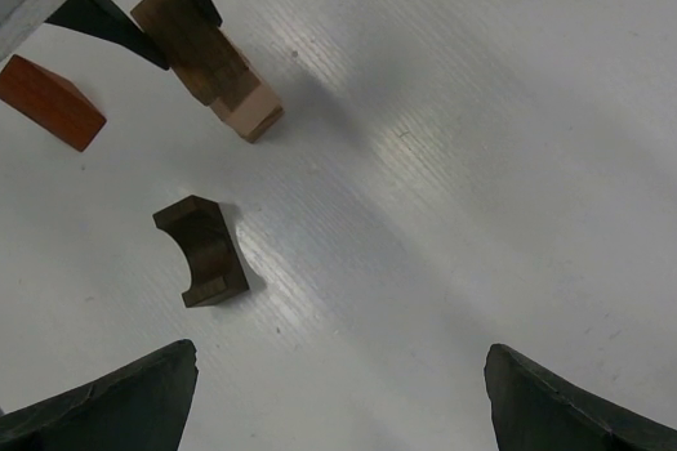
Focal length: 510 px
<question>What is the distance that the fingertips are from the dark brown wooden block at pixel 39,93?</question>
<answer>Close to 11.3 in.</answer>
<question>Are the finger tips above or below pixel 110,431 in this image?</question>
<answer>The finger tips appear above pixel 110,431 in the image.</answer>
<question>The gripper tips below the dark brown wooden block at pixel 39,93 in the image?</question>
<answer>Yes.</answer>
